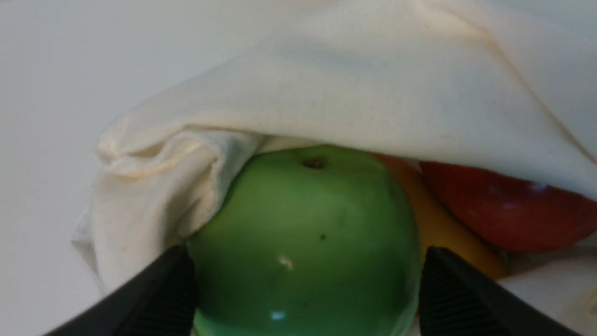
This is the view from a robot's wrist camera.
Which has the larger depth value, pixel (217, 160) or pixel (81, 22)? pixel (81, 22)
Need depth of pixel (387, 241) from the camera. I need it in cm. Number only. 10.6
Based on this photo, what's the distance between pixel (173, 206) and pixel (217, 160) (cm)? Number only. 1.7
Is pixel (173, 206) more than 6 cm from where the picture was taken? Reply YES or NO. YES
